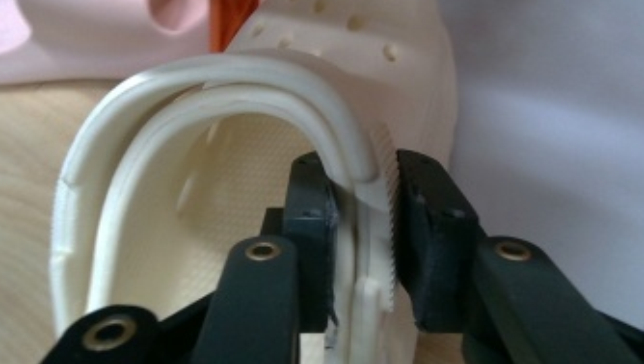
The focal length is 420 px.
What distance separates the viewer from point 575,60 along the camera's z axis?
0.193 m

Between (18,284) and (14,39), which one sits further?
(14,39)

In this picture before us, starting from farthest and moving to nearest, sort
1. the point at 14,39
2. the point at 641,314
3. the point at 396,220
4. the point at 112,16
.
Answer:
1. the point at 14,39
2. the point at 112,16
3. the point at 641,314
4. the point at 396,220

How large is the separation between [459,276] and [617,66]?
0.172 m

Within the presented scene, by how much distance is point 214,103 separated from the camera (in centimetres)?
9.1

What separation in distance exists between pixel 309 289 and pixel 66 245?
0.070 m

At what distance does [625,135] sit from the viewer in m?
0.169

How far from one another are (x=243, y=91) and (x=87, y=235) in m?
0.059

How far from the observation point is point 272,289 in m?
0.062

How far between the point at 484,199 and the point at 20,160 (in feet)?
0.921

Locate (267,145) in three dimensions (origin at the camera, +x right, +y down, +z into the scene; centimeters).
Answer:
(-2.1, -1.4, 15.9)

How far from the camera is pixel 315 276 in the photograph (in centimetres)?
7.5

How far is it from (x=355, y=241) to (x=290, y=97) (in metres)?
0.032

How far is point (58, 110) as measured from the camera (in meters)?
0.287

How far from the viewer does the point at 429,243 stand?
0.242 ft

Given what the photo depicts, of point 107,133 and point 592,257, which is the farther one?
point 592,257

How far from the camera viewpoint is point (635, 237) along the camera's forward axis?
15.0 centimetres

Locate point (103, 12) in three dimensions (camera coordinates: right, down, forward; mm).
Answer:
(-125, -97, 237)

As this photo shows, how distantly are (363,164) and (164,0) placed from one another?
215 millimetres

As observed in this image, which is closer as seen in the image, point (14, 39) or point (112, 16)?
point (112, 16)

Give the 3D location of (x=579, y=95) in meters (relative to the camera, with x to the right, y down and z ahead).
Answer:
(0.116, -0.039, 0.184)

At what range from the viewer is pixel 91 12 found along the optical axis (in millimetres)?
239

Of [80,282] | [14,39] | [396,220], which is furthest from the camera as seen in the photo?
[14,39]
